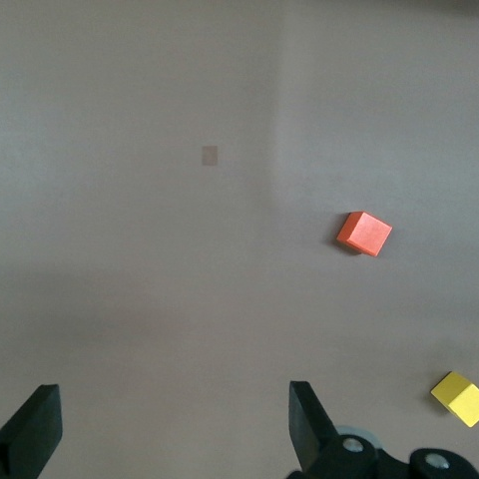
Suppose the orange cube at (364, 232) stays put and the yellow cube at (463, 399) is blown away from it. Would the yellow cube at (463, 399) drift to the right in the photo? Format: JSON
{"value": "yes"}
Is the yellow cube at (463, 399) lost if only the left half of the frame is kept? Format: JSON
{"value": "yes"}
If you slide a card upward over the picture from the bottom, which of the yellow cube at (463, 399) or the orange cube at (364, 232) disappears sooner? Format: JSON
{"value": "the yellow cube"}
